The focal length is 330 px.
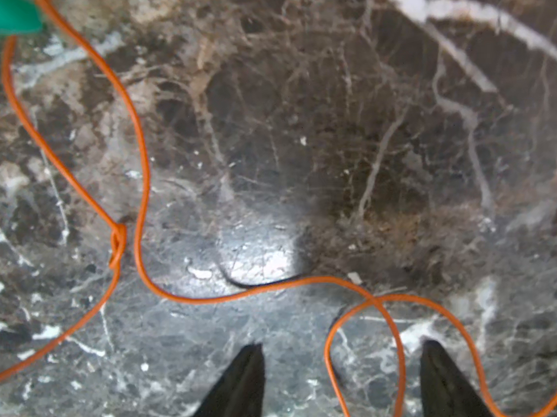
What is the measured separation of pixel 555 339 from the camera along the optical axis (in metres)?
0.107

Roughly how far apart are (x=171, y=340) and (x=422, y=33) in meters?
0.141

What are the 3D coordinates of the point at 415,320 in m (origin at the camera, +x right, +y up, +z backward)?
(0.051, -0.038, -0.119)

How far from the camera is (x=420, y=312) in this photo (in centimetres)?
11.7

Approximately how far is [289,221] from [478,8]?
8.7 centimetres

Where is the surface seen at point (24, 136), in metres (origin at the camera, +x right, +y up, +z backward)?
(-0.088, 0.025, -0.135)

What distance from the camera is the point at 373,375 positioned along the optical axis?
0.427ft

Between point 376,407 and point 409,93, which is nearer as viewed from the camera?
point 409,93

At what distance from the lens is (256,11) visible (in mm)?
100

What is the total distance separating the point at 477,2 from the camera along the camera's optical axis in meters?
0.082

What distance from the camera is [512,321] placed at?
0.109 metres

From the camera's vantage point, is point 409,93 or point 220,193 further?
point 220,193

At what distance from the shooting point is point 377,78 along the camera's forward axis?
0.317 feet

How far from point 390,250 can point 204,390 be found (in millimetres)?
96

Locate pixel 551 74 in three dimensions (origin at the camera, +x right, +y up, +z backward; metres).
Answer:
(0.081, 0.037, -0.082)

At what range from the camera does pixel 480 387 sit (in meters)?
0.120

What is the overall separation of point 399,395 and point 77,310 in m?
0.131

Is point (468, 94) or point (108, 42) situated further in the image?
point (108, 42)

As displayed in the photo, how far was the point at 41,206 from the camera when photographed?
143 millimetres

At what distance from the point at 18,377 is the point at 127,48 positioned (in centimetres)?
14.2

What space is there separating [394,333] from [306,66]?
94 millimetres
